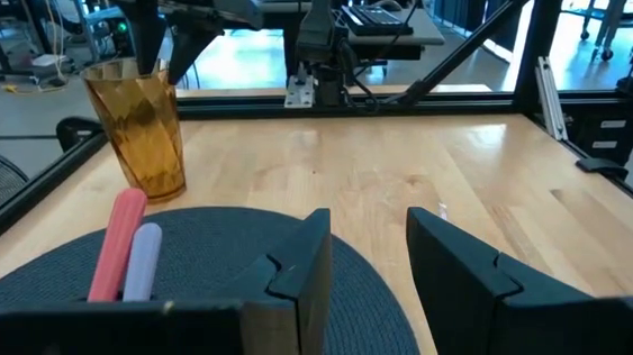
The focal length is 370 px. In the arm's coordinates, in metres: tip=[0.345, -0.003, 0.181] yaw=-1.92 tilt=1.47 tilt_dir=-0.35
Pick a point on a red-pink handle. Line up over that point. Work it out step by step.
Red-pink handle: pixel (130, 202)
Spot straight below the gripper: below the image
Offset right in the image ≈ -0.143 m
Offset up in the image ≈ 0.112 m
Image right, in the arm's axes = (cos(yaw), sin(yaw)) = (cos(-1.92), sin(-1.92)) = (-0.342, -0.940)
Image up, in the arm's axes = (-sin(yaw), cos(yaw)) = (0.940, -0.342)
Move = offset right × image right + offset up × image up = -0.143 × (-0.342, -0.940) + 0.112 × (0.940, -0.342) = (0.154, 0.096) m
Target = tip + move = (0.345, -0.003) + (0.154, 0.096) = (0.499, 0.093) m
Length of the move = √(0.154² + 0.096²) = 0.181 m
Lined up before the move (within 0.02 m)? 0.181 ≥ 0.02, so no
